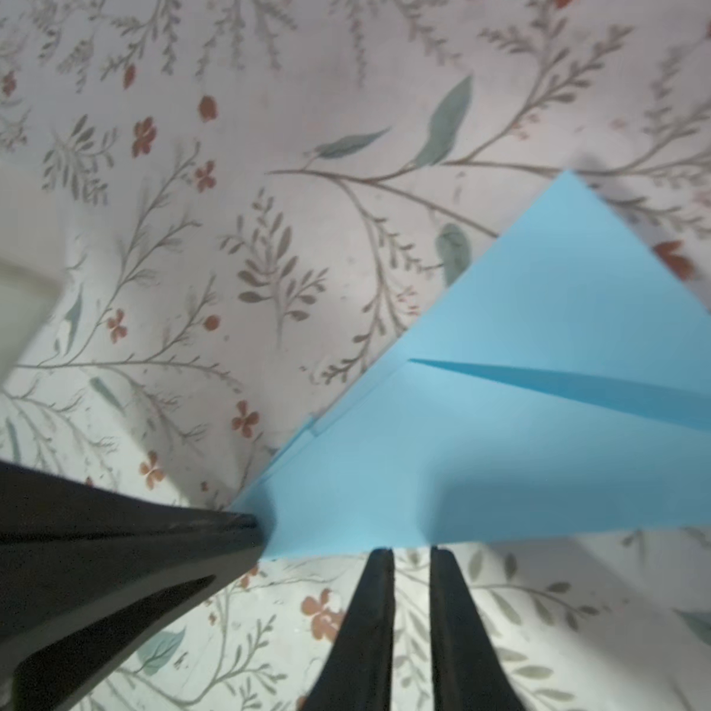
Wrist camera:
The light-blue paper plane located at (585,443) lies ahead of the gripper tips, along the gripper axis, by 17mm.
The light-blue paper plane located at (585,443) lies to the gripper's right.
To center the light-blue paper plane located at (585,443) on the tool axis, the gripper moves 45mm to the right and 22mm up.
